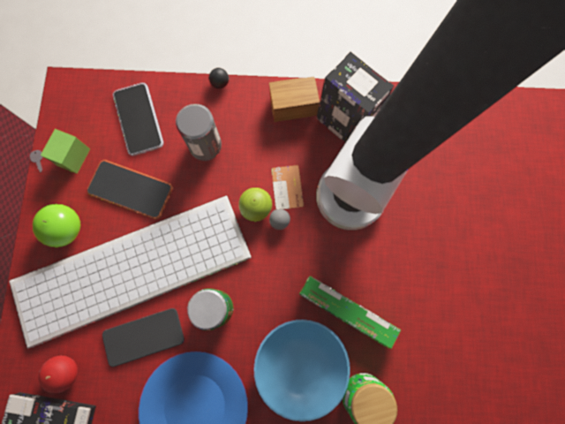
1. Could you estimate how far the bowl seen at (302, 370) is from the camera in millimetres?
753 mm
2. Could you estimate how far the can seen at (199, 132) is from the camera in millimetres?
724 mm
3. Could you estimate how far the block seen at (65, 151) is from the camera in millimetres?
779 mm
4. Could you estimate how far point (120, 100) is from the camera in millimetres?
860 mm
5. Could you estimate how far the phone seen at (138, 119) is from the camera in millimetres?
851 mm
